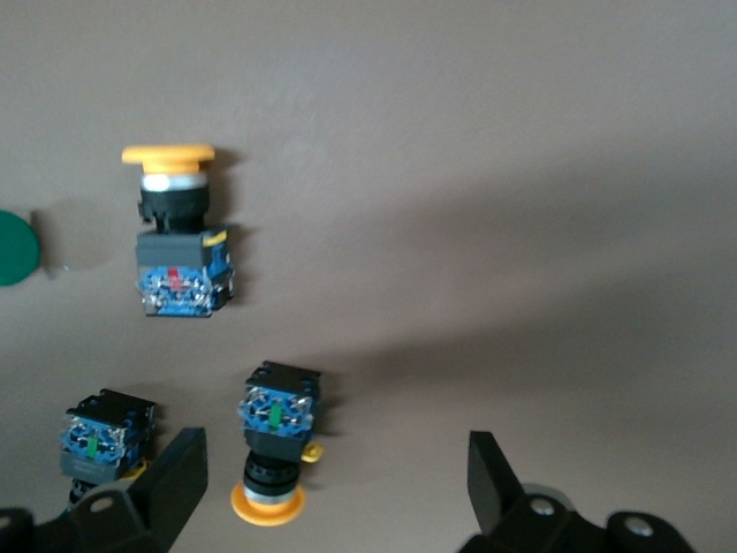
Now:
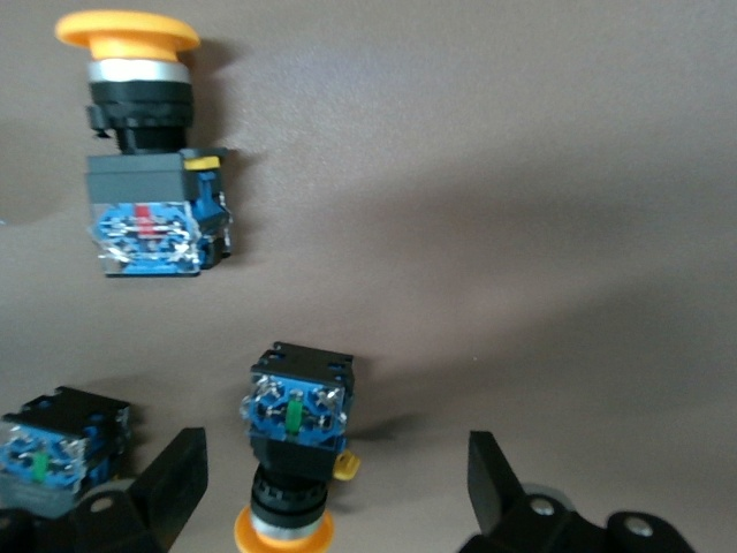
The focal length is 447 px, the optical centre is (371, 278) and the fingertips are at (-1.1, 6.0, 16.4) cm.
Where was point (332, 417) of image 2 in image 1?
[302, 417]
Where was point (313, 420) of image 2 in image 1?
[288, 419]
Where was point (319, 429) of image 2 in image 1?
[292, 425]
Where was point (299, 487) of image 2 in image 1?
[278, 467]
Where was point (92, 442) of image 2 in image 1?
[129, 431]
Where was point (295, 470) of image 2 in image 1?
[275, 454]
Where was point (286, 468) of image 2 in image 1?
[269, 452]
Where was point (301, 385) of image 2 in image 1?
[280, 394]
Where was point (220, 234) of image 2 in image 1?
[226, 284]
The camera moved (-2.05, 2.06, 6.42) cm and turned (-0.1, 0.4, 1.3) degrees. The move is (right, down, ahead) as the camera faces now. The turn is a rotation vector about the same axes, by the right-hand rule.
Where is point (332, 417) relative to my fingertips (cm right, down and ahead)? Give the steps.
Match in image 1: (302, 417)
Lens distortion: small
With the camera's turn undone = (302, 417) rotated by (0.1, -0.4, -1.3) degrees = (302, 418)
Parallax in x = 302 - 332 = -30 px
Pixels from centre = 302 - 371 = -69 px
Depth = (focal length * move right - pixels from centre * move ahead) / parallax = (447 * (-2.05) - (-69) * 6.42) / (-30) = (-916.35 - (-442.98)) / (-30) = -473.37 / (-30) = 15.8 cm
Right of the camera = (x - centre x) * depth / focal length = (332 - 371) * 15.8 / 447 = -1.4 cm
Down from the camera = (y - centre y) * depth / focal length = (417 - 278) * 15.8 / 447 = 4.9 cm
Offset = (right, down, depth) - fingertips = (-1.4, 4.9, 15.8) - (-1.1, 6.0, 16.4) = (-0.3, -1.1, -0.6) cm
Would the fingertips close on that exact spot? maybe
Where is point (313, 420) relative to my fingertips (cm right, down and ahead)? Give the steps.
Match in image 1: (288, 419)
Lens distortion: small
With the camera's turn undone = (288, 419) rotated by (0.1, -0.4, -1.3) degrees = (288, 420)
Parallax in x = 288 - 313 = -25 px
Pixels from centre = 288 - 371 = -83 px
Depth = (focal length * move right - pixels from centre * move ahead) / parallax = (447 * (-2.05) - (-83) * 6.42) / (-25) = (-916.35 - (-532.86)) / (-25) = -383.49 / (-25) = 15.3 cm
Right of the camera = (x - centre x) * depth / focal length = (313 - 371) * 15.3 / 447 = -2.0 cm
Down from the camera = (y - centre y) * depth / focal length = (420 - 278) * 15.3 / 447 = 4.9 cm
Offset = (right, down, depth) - fingertips = (-2.0, 4.9, 15.3) - (-1.1, 6.0, 16.4) = (-0.9, -1.1, -1.1) cm
Would the fingertips close on that exact spot? maybe
